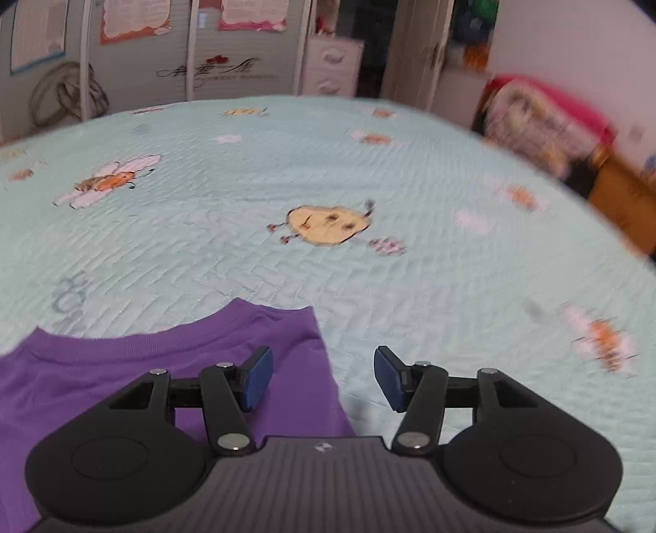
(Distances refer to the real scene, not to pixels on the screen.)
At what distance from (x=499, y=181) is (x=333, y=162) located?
0.377 metres

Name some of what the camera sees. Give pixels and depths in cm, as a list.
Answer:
- bed (368, 184): 42.1 cm
- purple shirt (123, 368): 15.5 cm

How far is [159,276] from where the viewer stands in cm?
23.1

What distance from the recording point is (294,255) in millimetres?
278

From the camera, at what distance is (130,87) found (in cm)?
127.3

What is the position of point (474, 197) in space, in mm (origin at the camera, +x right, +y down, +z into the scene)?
(254, -134, 454)

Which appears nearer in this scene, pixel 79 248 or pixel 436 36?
pixel 79 248

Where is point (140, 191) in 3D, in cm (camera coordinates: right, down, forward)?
(-23.8, -11.2, 33.4)

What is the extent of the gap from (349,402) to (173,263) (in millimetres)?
185

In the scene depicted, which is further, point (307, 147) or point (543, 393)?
point (307, 147)

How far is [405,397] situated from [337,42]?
216.8 centimetres

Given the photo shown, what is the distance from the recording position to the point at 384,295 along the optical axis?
25.1 cm

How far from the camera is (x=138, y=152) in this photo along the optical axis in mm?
444

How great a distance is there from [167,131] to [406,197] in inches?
20.23

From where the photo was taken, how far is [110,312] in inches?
7.62

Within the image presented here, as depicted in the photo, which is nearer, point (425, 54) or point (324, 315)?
point (324, 315)

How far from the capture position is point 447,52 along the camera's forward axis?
5.968 feet

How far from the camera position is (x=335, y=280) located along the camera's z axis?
25.8 centimetres
